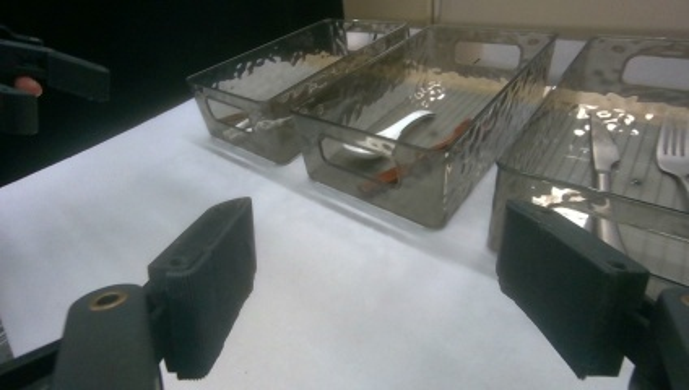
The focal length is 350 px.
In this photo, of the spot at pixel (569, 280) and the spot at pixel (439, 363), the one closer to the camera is the spot at pixel (569, 280).
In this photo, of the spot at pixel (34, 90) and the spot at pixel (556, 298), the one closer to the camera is the spot at pixel (556, 298).
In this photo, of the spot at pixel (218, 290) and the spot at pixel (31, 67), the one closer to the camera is the spot at pixel (218, 290).
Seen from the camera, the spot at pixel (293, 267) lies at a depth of 27.5 centimeters.
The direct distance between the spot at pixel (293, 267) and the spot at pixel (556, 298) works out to 21.8 centimeters.
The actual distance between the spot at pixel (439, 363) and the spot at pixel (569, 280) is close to 15.3 centimeters.
